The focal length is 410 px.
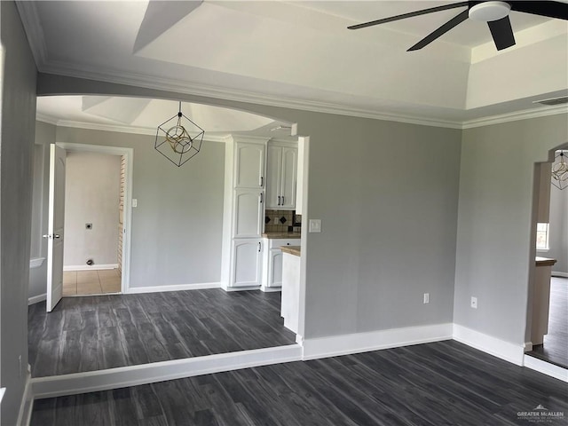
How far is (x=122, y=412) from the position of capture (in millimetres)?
2846

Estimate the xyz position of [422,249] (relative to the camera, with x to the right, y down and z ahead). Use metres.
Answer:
(1.49, 0.40, 4.46)

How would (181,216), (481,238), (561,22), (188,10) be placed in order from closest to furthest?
(188,10) < (561,22) < (481,238) < (181,216)

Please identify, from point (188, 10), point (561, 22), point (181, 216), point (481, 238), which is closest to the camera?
point (188, 10)

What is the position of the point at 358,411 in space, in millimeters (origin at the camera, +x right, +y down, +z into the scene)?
(535, 1431, 2984)

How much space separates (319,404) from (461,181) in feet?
9.50

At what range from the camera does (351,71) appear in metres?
3.37

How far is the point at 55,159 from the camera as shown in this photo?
4.60 meters

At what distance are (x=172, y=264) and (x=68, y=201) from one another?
2865 mm

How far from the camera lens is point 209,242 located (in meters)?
6.31

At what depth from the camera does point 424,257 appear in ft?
14.7

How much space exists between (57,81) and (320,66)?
6.43 feet

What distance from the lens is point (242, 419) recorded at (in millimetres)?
2820

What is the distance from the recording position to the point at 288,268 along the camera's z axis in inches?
177

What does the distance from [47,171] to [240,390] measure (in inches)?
152

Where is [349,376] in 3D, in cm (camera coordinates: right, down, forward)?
(56, 141, 356)

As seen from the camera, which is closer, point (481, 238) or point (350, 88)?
point (350, 88)

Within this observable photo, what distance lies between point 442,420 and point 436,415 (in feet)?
0.21

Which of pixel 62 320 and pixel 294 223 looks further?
pixel 294 223

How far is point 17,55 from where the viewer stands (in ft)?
6.67

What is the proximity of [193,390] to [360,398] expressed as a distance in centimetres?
130

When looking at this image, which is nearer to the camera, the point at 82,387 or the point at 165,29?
the point at 165,29

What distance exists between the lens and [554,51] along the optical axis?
3.04 m
